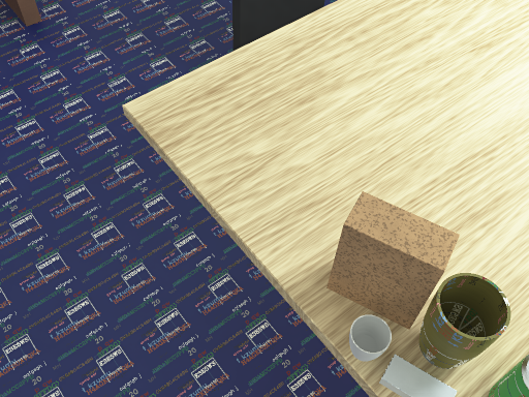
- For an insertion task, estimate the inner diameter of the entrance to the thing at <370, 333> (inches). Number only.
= 2
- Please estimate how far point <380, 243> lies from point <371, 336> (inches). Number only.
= 7
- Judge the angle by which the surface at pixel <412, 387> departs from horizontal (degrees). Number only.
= 0
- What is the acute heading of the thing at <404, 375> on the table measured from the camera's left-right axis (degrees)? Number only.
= 33
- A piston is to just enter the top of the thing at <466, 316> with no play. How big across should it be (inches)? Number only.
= 3
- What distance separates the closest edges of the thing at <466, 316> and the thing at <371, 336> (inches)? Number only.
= 2
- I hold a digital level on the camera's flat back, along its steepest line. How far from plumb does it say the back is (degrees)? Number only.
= 55
